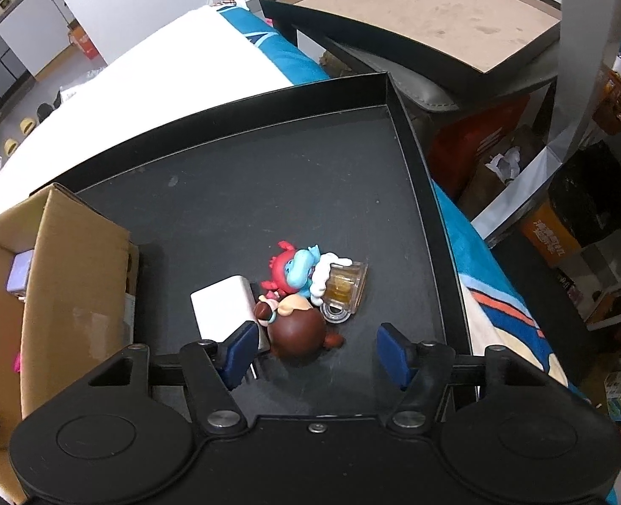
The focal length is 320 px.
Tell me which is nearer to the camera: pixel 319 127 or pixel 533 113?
pixel 319 127

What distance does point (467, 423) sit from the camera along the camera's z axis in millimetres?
51

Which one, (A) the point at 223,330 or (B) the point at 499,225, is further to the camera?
(B) the point at 499,225

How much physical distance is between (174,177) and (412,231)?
0.647ft

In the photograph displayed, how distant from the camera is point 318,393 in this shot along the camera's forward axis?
173 millimetres

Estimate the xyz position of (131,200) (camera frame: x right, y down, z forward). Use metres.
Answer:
(-0.163, -0.047, 0.252)

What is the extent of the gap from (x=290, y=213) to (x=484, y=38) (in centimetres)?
33.8

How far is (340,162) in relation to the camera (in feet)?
0.730

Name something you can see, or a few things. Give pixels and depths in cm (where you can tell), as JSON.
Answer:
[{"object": "brown round-headed figurine", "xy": [296, 334], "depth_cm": 15.5}, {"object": "black tray", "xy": [266, 193], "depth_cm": 22.5}, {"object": "red-and-blue figurine", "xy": [293, 266], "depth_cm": 17.7}, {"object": "white charger block", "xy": [223, 309], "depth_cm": 17.9}, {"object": "small glass mug", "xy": [345, 288]}]

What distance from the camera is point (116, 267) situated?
183 mm

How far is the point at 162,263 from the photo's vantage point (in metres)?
0.222

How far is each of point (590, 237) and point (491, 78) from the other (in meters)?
0.384

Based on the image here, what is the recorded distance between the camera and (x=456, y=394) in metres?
0.142

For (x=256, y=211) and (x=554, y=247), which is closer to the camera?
(x=256, y=211)

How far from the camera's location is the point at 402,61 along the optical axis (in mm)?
268

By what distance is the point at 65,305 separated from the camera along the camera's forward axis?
0.138 m

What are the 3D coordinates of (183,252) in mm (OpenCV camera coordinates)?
(-94, 0, 222)

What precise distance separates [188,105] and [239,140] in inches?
3.72
